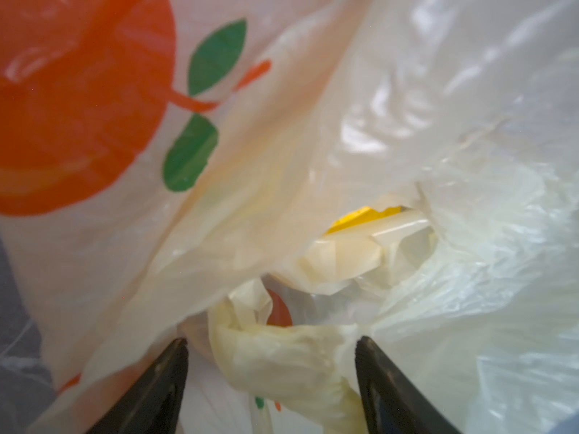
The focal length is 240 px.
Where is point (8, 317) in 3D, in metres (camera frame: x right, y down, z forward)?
(-0.152, 0.051, 0.122)

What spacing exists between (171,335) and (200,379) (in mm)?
58

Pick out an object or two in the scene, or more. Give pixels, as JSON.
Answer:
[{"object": "twisted handle strip", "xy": [283, 357]}]

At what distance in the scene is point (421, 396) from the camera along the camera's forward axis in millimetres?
68

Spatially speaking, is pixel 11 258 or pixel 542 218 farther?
pixel 11 258

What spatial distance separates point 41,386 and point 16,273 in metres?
0.059

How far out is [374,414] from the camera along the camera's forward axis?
8.2 centimetres

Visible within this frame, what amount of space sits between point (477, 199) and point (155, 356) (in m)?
0.128

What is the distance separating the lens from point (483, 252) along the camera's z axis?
0.090 metres

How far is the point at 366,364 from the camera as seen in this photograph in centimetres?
8.6

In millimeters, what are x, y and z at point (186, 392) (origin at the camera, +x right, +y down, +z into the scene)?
(-60, 95, 138)

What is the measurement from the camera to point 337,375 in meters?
0.087

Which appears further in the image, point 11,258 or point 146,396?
point 11,258

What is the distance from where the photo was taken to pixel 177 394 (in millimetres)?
83

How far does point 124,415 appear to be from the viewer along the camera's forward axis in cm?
5.8

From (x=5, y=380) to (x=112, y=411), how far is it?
12.6cm

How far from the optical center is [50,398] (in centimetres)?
12.4
